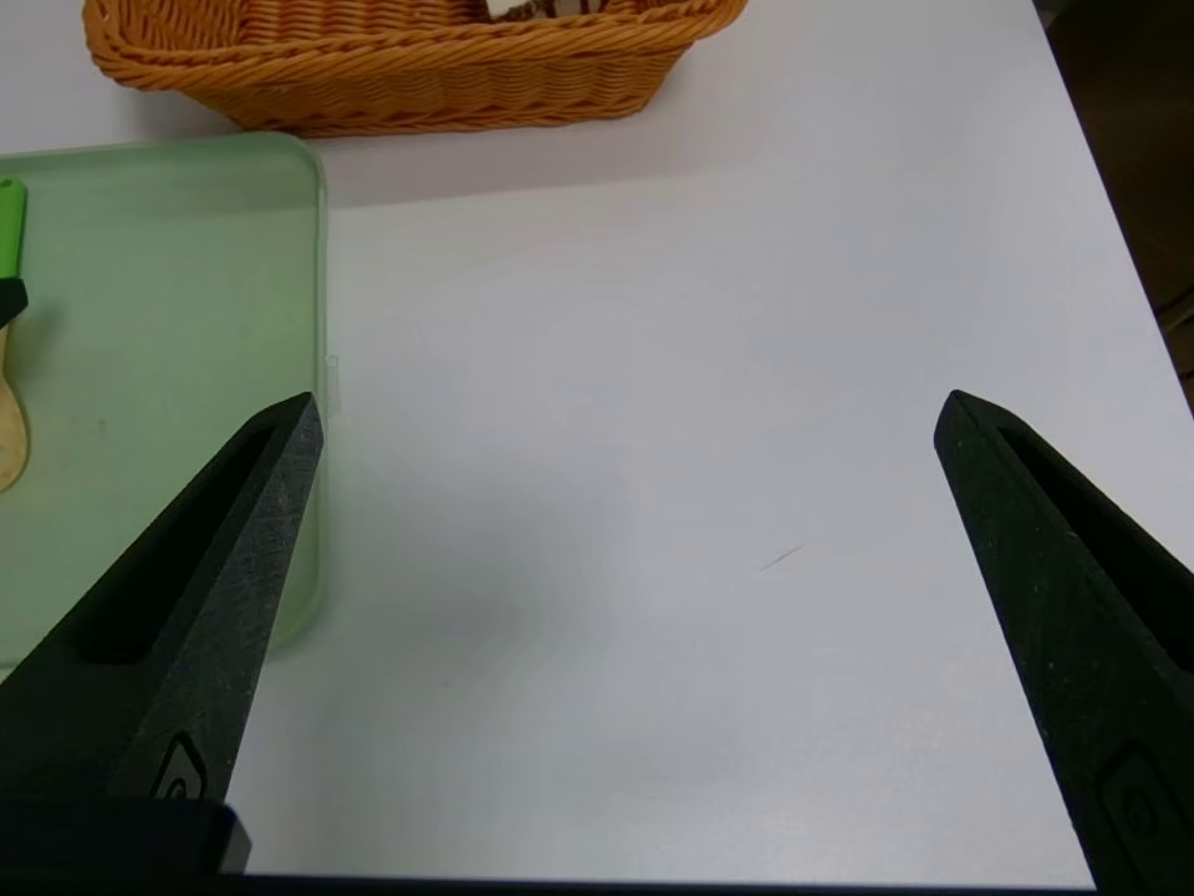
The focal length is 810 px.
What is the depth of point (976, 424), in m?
0.108
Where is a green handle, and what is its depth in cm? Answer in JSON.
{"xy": [5, 222], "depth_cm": 40.5}
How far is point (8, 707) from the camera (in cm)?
6.8
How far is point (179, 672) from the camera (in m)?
0.074
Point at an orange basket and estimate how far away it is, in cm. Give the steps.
Position in the image: (309, 66)
Edges: (100, 68), (671, 68)
Size in pixels = 671 - 100 = 571 px
Physical size ≈ 25.8 cm
Distance from the camera = focal length × physical size / size in pixels = 810 × 25.8 / 571 = 36.6 cm
